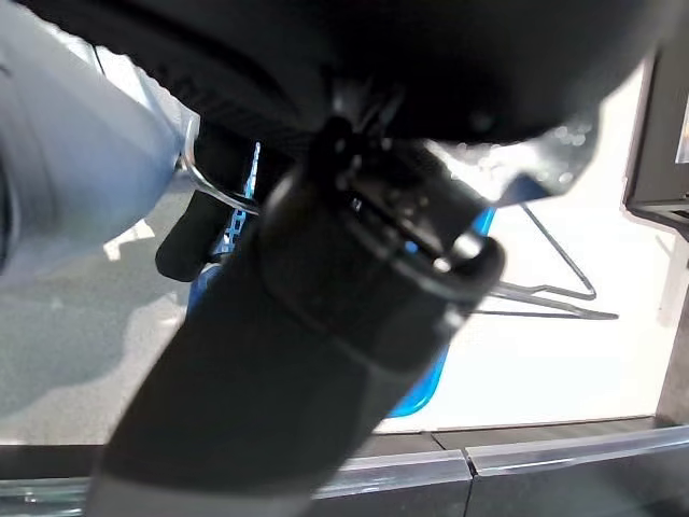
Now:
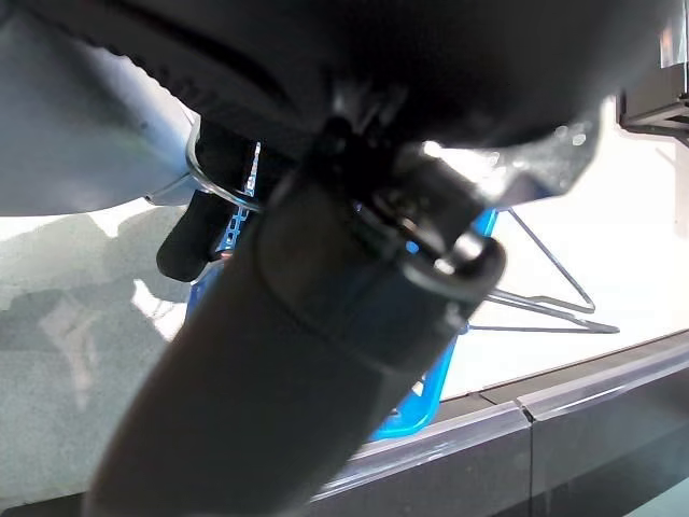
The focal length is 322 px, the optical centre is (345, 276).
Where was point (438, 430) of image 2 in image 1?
[381, 463]
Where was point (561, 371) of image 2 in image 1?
[517, 429]
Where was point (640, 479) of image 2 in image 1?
out of view
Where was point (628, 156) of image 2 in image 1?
[627, 237]
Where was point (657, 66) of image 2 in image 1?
[672, 158]
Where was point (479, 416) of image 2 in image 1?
[424, 458]
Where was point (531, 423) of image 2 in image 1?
[472, 477]
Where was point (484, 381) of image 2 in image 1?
[440, 424]
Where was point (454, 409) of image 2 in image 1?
[402, 446]
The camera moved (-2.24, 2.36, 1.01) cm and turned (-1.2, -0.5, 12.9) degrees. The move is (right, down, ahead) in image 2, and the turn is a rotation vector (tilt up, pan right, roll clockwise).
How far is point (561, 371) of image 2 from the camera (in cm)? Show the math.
Same point in image 1: (517, 429)
Lens distortion: small
Corrected for the turn = (517, 429) rotated by (1.2, 0.5, -12.9) degrees = (548, 379)
Parallax in x = 548 − 561 = -13 px
Pixels from centre = 548 − 345 = 203 px
Depth = (focal length × move right − pixels from centre × move ahead) / parallax = (322 × (-2.24) − 203 × 1.01) / (-13) = (-721.28 − 205.03) / (-13) = -926.31 / (-13) = 71.3 cm
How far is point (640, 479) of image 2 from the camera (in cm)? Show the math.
Same point in image 1: out of view, so can't triangulate
Depth by eye ≈ 66.4 cm
